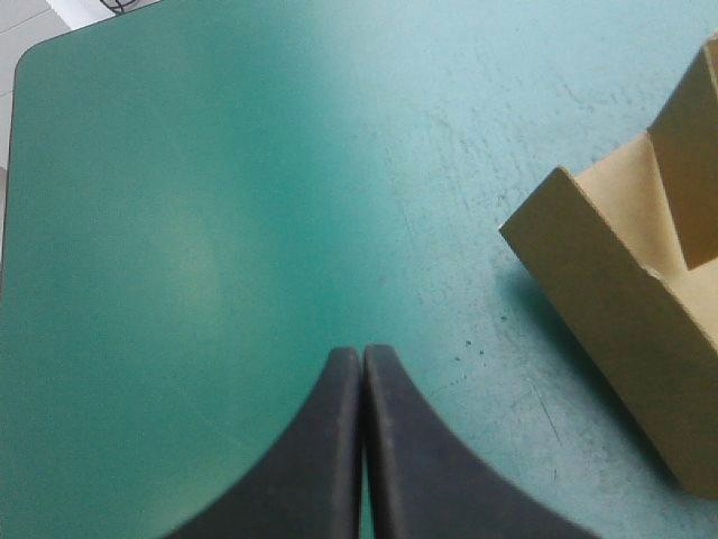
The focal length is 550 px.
Check: the point at (503, 190) nearer than 23 centimetres to camera? No.
camera to the point at (398, 152) distance pls
A rough figure will do. Don't use digits. Forty-six centimetres.
Going by depth from the camera, is the point at (89, 137) the nearer one relative to the point at (276, 234)? No.
Is the point at (582, 154) more than 20 centimetres from where the picture was taken? Yes.
Estimate depth: the point at (356, 417). A rough figure will do. Don't use digits. Nine centimetres.
Can you tell how far the point at (595, 416) is from the camera? A rough figure will do. Don't use digits. Thirty-five centimetres.
I want to know how far the point at (276, 234) is from the point at (356, 417). A rough figure will do. Don't use digits. Thirty-seven centimetres.
